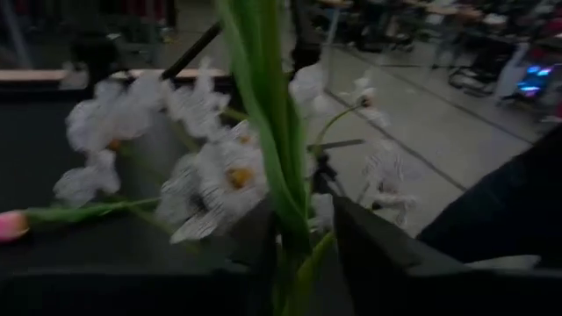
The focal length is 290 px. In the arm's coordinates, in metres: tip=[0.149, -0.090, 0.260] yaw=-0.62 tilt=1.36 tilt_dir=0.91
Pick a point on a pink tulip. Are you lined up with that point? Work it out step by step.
Pink tulip: at (14, 227)
Spot straight below the gripper: below the image
Offset right in the image ≈ -0.320 m
Offset up in the image ≈ 0.175 m
Image right, in the arm's axes = (cos(yaw), sin(yaw)) = (cos(-0.62), sin(-0.62)) = (0.814, -0.581)
Image up, in the arm's axes = (-sin(yaw), cos(yaw)) = (0.581, 0.814)
Move = offset right × image right + offset up × image up = -0.320 × (0.814, -0.581) + 0.175 × (0.581, 0.814) = (-0.159, 0.328) m
Goal = tip + move = (0.149, -0.090) + (-0.159, 0.328) = (-0.010, 0.238) m
Length of the move = √((-0.159)² + 0.328²) = 0.365 m
Lined up (within 0.02 m)? 0.365 ≥ 0.02, so no
